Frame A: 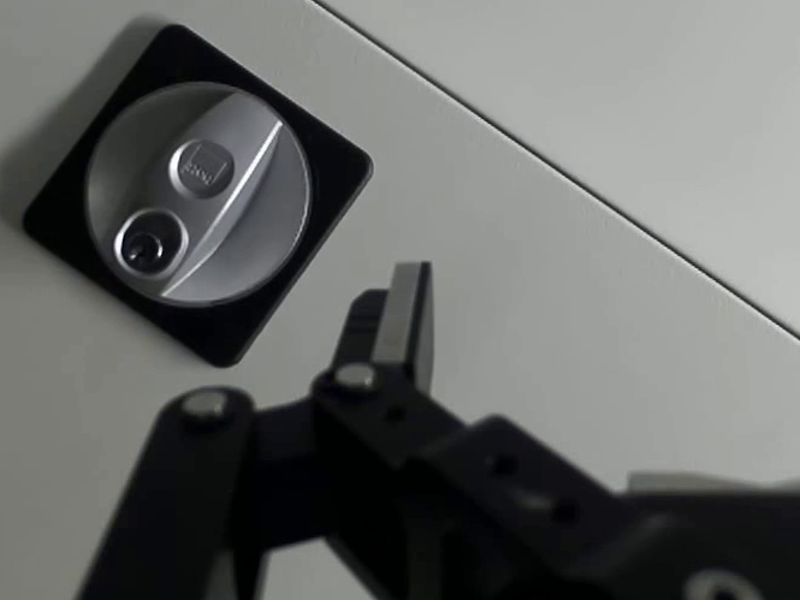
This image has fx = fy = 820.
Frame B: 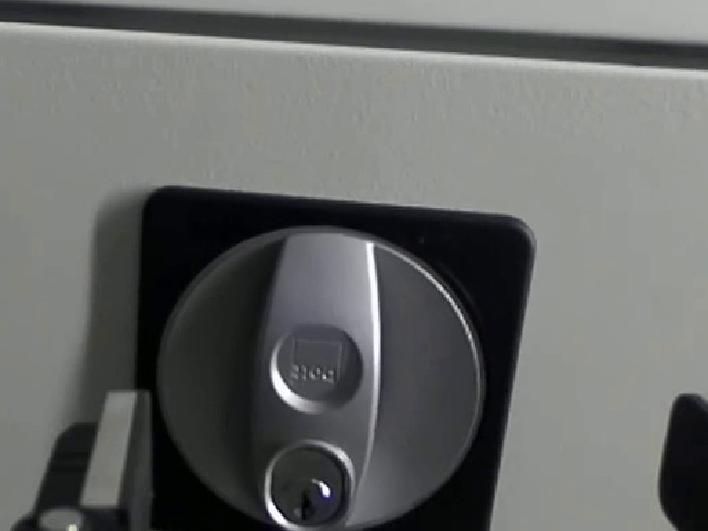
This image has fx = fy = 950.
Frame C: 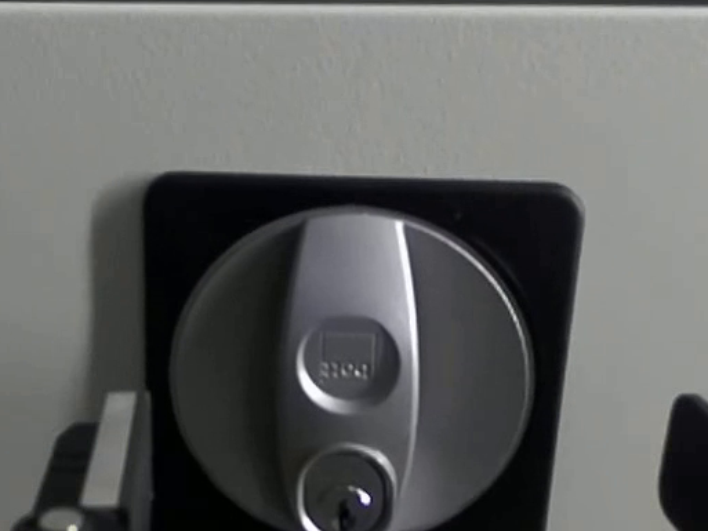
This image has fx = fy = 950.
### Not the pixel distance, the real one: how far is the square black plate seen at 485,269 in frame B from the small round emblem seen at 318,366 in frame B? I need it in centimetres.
~4.5 cm

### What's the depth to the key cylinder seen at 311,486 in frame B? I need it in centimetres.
~22.3 cm

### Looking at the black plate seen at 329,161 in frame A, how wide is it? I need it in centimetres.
~9.0 cm

